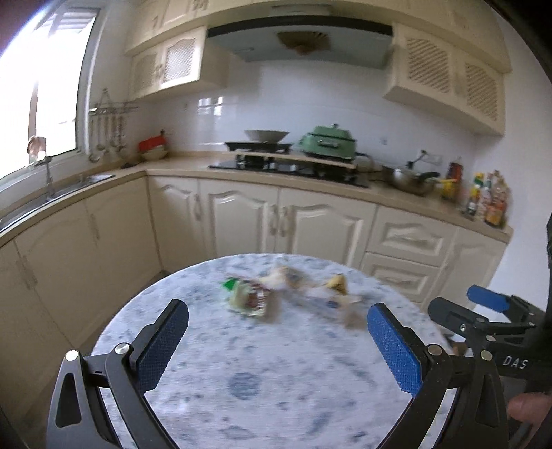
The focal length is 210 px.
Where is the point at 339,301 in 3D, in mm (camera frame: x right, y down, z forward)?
(109, 105, 357)

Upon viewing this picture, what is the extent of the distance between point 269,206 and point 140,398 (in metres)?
1.020

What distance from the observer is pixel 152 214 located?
4.085ft

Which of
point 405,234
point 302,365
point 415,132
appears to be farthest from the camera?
point 415,132

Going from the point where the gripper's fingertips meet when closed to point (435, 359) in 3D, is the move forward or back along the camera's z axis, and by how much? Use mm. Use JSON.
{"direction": "back", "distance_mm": 73}

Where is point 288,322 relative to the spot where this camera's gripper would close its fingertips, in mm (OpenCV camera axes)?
(19, 88, 183)

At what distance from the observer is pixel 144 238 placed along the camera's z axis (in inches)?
47.80

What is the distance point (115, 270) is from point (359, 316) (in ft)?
4.138

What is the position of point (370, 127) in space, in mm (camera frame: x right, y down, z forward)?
(622, -738, 1209)

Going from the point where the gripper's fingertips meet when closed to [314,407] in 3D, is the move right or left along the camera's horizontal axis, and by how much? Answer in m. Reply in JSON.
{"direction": "right", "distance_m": 0.044}

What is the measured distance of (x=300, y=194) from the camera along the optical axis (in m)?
0.975

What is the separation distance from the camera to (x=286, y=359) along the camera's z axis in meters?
0.254

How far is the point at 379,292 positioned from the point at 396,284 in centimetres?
81.2

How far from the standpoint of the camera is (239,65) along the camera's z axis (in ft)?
3.996

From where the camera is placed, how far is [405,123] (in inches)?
44.08

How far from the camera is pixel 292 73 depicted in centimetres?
117.4

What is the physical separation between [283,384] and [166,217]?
1.281 metres

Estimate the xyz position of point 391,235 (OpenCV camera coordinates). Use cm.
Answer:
(54.1, -2.4, 93.4)

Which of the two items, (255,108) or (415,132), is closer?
(415,132)

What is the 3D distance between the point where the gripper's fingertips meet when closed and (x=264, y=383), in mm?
163

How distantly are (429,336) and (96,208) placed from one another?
1318 millimetres

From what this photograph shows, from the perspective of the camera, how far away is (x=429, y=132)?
1085 millimetres

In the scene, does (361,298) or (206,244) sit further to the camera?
(206,244)

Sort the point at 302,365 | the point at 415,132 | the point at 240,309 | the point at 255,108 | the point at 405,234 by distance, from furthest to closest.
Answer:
the point at 255,108
the point at 415,132
the point at 405,234
the point at 240,309
the point at 302,365

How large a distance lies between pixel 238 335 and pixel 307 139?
0.919m

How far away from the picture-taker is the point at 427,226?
0.861m

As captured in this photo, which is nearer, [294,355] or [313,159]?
[294,355]
